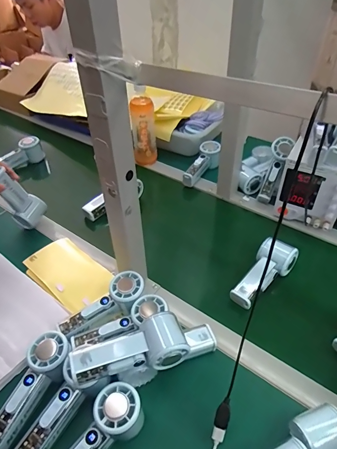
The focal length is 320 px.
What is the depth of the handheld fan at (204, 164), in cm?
87.1
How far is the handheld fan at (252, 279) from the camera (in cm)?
59.3
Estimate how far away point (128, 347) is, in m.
0.401
